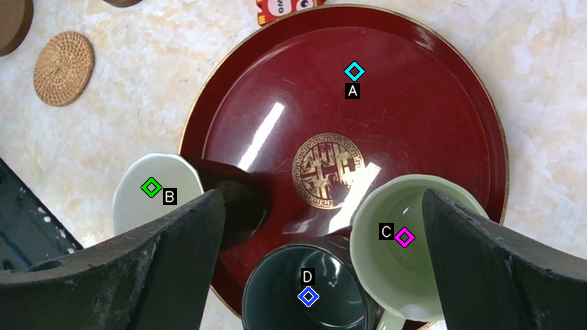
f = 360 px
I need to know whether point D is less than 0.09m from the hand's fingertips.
nope
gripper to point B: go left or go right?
left
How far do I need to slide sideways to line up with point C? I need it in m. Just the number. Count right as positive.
0.064
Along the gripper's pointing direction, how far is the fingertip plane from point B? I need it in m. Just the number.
0.062
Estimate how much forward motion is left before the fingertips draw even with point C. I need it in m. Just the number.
0.057
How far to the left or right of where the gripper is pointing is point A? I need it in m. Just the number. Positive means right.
0.025
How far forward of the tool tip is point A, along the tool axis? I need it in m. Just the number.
0.194
